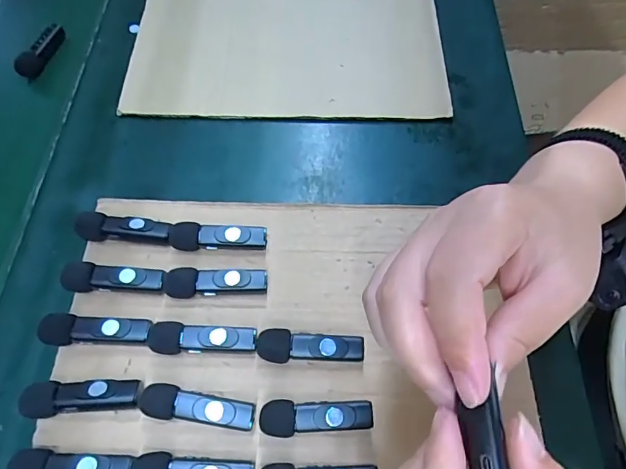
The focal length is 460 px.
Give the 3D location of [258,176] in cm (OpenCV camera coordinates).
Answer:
(-4.5, -4.8, 37.9)

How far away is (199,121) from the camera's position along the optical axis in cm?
40.2

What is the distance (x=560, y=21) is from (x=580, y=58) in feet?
0.242

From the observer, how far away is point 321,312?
30.0 centimetres

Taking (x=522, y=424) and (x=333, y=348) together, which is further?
(x=333, y=348)

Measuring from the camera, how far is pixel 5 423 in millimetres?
288

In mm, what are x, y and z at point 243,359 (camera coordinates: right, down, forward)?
(-43, 78, 286)

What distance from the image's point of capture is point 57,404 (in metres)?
0.258

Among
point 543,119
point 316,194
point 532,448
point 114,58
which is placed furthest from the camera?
point 543,119

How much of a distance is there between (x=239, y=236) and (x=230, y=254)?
0.064ft

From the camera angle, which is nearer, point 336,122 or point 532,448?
point 532,448

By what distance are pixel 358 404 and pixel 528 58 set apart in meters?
0.692

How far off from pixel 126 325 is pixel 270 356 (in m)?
0.090

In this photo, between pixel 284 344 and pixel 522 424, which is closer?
pixel 522 424

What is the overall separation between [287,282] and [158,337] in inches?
3.47

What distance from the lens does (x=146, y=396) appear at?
263 millimetres

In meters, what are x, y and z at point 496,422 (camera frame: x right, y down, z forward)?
(0.065, 0.067, 0.161)

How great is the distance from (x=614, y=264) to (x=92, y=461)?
31.1 centimetres

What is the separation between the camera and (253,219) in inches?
13.01

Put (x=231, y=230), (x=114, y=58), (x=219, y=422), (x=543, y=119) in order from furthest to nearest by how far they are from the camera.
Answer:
1. (x=543, y=119)
2. (x=114, y=58)
3. (x=231, y=230)
4. (x=219, y=422)

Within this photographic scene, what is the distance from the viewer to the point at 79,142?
39.4 centimetres

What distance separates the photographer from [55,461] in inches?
9.75

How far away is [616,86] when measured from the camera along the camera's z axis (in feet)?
1.068
